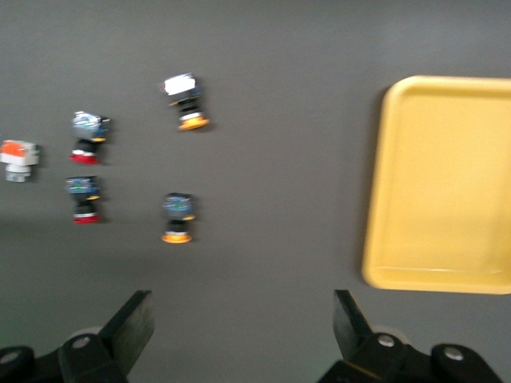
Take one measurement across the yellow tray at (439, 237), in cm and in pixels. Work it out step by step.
Real size ≈ 33.6 cm
Opposite edges: (436, 290), (444, 76)
Apparent size = √((444 - 436)² + (290 - 76)²) = 214 px
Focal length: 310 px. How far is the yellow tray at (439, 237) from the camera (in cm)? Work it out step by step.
Distance = focal length × real size / apparent size = 310 × 33.6 / 214 = 48.7 cm
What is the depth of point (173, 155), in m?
0.498
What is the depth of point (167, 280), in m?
0.546
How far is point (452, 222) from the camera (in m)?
0.503
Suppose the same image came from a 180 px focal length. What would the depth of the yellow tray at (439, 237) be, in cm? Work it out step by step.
Distance = focal length × real size / apparent size = 180 × 33.6 / 214 = 28.3 cm
